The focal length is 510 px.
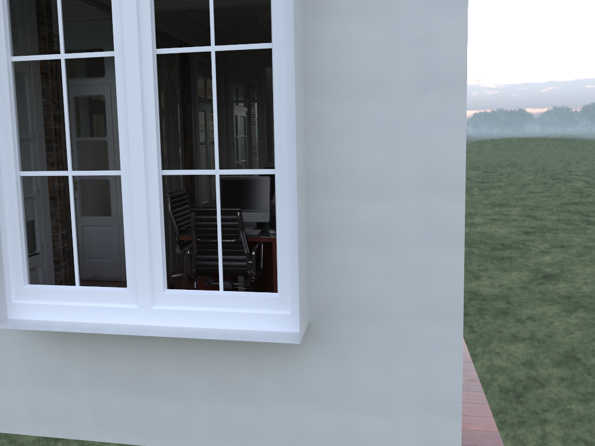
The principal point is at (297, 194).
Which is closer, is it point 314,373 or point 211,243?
point 314,373

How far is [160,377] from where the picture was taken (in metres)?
2.60

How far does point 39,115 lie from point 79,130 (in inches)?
72.4

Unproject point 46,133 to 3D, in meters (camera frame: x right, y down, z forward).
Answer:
(-1.94, -0.47, 3.98)

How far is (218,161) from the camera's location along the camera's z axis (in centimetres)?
232

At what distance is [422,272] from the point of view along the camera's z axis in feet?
7.59

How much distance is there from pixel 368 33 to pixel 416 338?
1386mm

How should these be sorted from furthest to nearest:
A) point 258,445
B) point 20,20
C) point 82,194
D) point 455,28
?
1. point 82,194
2. point 20,20
3. point 258,445
4. point 455,28

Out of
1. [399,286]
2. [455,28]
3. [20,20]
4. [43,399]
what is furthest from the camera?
[20,20]

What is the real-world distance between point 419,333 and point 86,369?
171 centimetres

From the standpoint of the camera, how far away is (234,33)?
7019 millimetres

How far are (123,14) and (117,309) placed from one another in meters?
1.36

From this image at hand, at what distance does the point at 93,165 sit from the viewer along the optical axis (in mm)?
5698

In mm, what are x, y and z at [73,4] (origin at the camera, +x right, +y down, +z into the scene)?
(-2343, -1981, 5382)

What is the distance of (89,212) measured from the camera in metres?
5.77

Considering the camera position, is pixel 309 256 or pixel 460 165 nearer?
pixel 460 165

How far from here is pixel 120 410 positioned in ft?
8.73

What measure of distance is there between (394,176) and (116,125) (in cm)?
411

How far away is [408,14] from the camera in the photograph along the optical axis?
2.21 metres

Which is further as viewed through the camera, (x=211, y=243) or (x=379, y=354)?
(x=211, y=243)

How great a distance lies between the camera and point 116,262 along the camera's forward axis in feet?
18.9

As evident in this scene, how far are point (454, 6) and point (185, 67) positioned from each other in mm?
4807

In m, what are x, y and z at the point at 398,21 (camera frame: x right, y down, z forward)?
(0.44, -0.75, 2.22)
